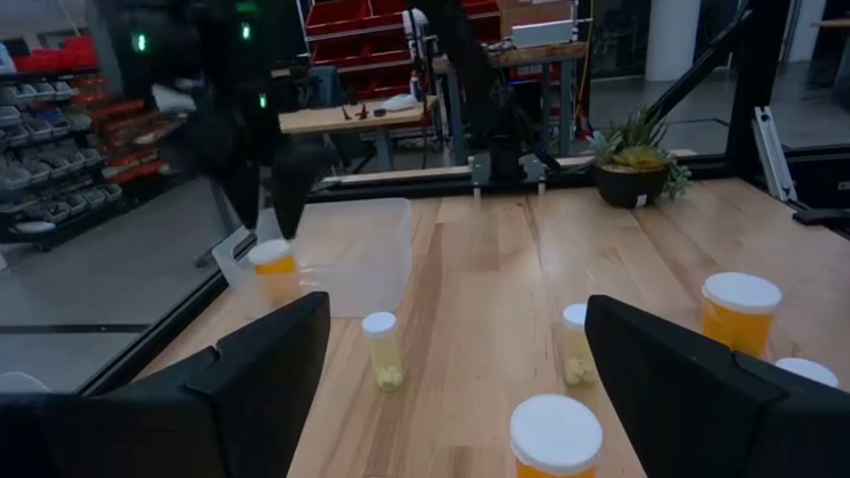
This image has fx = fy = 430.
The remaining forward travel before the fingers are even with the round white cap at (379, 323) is 0.191 m.
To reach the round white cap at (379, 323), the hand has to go left.
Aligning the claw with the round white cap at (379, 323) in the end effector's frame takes 0.048 m to the left and 0.114 m down.
